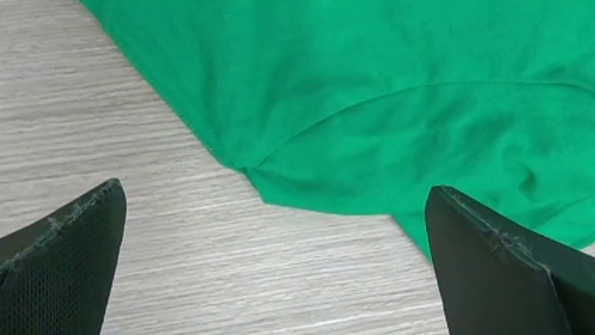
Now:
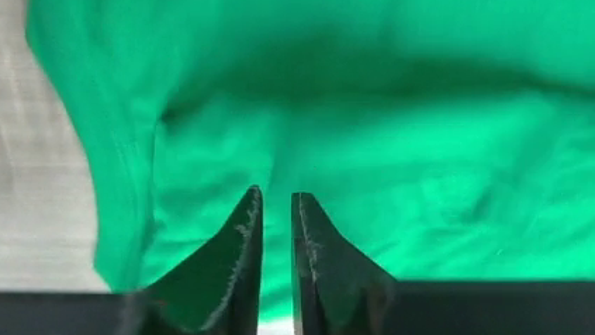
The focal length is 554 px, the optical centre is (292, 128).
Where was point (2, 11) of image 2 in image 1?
out of view
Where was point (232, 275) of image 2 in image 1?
on the gripper
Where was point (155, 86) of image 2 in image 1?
out of view
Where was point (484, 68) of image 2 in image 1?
out of view
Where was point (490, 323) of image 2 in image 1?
on the gripper
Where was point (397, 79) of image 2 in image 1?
out of view
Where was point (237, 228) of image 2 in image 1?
on the gripper
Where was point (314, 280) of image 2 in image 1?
on the gripper
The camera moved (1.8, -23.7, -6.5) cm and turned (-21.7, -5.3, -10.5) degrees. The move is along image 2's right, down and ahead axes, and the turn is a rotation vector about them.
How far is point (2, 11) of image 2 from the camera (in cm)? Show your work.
In image 1: out of view, so can't triangulate
Depth by eye ≈ 21.2 cm
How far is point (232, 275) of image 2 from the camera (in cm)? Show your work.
In image 1: it moves with the camera, so can't triangulate
Depth by eye ≈ 8.5 cm
